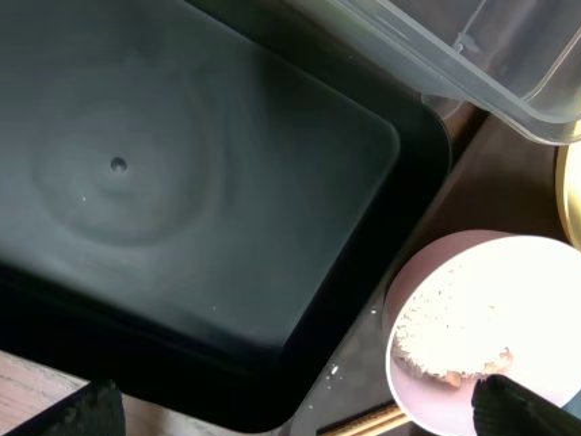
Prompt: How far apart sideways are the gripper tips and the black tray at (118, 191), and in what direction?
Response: Left 3.5 inches

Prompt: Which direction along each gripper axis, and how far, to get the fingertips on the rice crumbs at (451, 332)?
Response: Right 3.6 inches / down 3.4 inches / forward 5.4 inches

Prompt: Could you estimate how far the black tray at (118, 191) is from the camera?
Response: About 8.8 inches

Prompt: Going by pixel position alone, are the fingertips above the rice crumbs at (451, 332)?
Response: No

